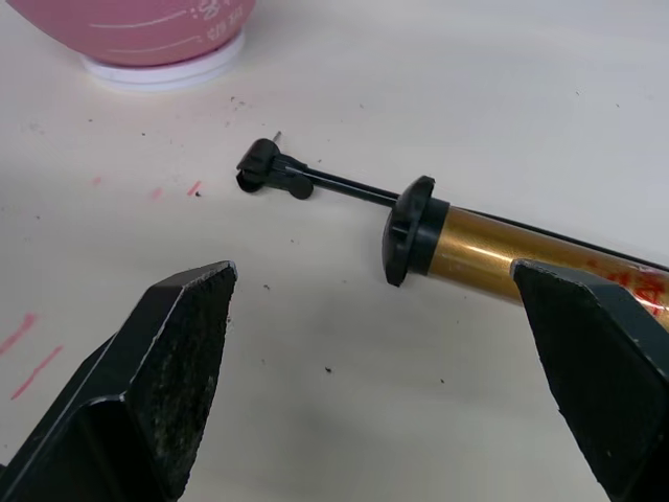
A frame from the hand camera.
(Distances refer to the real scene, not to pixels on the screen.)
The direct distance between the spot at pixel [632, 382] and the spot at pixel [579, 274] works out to 1.1 inches.
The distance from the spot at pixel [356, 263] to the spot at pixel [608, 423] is 4.9 inches.
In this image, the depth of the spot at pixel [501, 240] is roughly 6.2 inches.
